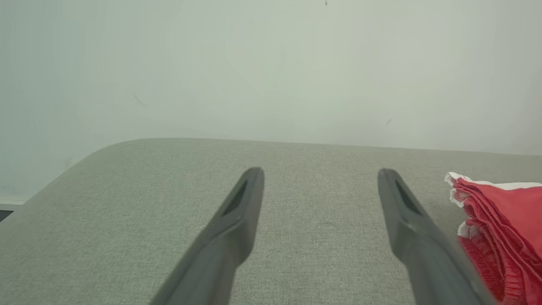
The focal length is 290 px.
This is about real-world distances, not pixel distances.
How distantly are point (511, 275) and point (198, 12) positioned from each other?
25.01 inches

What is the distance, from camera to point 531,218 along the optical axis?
9.36 inches

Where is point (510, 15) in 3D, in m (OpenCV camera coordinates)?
(0.521, -0.301, 0.545)

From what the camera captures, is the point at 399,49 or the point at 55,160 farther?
the point at 55,160

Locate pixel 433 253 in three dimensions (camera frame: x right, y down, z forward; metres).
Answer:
(0.042, 0.027, 0.070)

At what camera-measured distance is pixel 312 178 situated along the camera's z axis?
0.382 m

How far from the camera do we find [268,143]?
501 millimetres

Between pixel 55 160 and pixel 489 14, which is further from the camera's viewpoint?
pixel 55 160

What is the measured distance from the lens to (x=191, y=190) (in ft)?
1.204

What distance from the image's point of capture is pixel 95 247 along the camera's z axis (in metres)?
0.290

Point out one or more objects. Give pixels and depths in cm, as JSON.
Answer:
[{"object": "white wall", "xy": [286, 44], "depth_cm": 60.0}]

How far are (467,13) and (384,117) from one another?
28.0 cm

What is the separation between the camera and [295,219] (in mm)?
310

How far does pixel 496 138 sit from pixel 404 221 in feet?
2.614

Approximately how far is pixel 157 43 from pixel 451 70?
0.644m

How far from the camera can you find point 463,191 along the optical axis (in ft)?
0.887

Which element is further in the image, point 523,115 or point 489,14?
point 523,115

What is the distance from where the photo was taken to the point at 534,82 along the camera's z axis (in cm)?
60.0
